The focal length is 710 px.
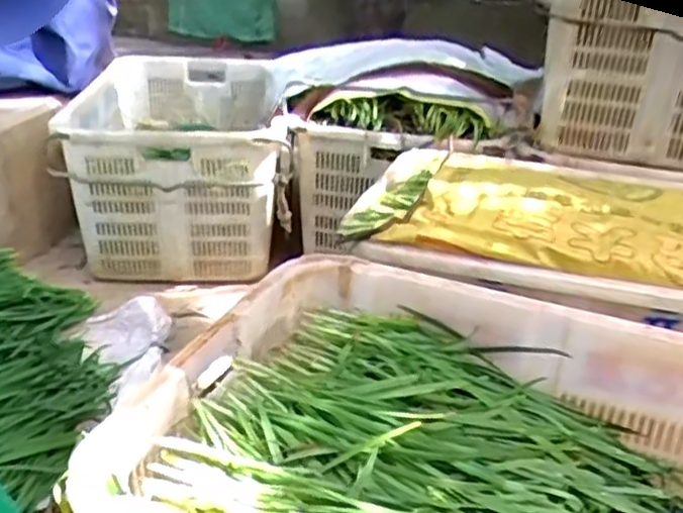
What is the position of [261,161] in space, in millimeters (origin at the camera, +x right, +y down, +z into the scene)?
(-154, -183, 1364)

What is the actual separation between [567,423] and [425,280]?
0.757 ft

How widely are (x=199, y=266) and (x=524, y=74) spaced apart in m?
0.903

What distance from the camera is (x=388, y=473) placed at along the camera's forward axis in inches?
24.74

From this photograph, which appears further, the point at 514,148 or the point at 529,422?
the point at 514,148

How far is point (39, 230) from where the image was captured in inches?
62.51

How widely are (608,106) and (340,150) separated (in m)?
0.520

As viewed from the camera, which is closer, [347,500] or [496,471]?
[347,500]

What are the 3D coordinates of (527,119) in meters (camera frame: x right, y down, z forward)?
(0.347, -0.255, 1.325)

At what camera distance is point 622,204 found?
3.462ft

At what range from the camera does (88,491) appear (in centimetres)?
56.0

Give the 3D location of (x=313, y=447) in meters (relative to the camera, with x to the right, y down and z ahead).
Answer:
(-0.025, 0.171, 0.637)

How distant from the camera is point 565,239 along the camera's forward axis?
93.5 centimetres

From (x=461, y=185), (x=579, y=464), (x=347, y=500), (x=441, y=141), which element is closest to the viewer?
(x=347, y=500)

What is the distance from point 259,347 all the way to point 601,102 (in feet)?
2.902

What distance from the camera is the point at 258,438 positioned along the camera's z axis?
64.8 centimetres

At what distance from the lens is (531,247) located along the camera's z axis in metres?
0.922

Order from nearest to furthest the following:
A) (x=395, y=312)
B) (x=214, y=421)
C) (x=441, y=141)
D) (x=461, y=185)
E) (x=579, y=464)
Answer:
1. (x=214, y=421)
2. (x=579, y=464)
3. (x=395, y=312)
4. (x=461, y=185)
5. (x=441, y=141)

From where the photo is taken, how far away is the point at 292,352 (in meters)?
0.787

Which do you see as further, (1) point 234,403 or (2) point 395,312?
(2) point 395,312

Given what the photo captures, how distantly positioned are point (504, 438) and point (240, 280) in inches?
35.69

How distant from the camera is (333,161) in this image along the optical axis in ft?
4.659

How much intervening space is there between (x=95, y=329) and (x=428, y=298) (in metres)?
0.728
